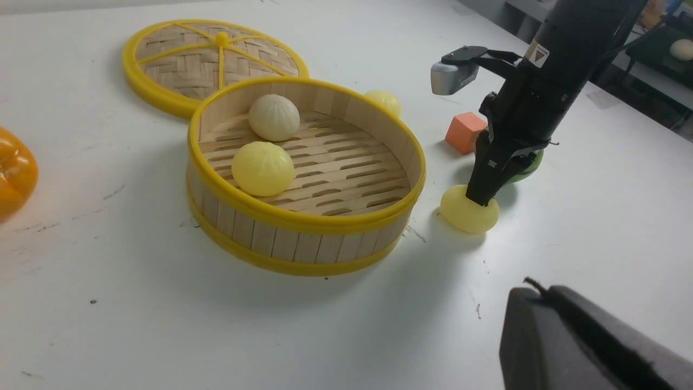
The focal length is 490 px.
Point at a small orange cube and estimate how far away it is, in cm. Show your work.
Pixel: (464, 132)
Edges: (455, 149), (474, 113)
Size in the image = √((474 - 455)² + (149 - 113)²) = 41 px
Actual size ≈ 5.2 cm
Depth = focal length · actual size / size in the image = 490 · 5.2 / 41 = 62.1 cm
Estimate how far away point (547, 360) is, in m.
0.087
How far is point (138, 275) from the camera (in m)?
0.389
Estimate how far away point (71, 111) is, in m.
0.522
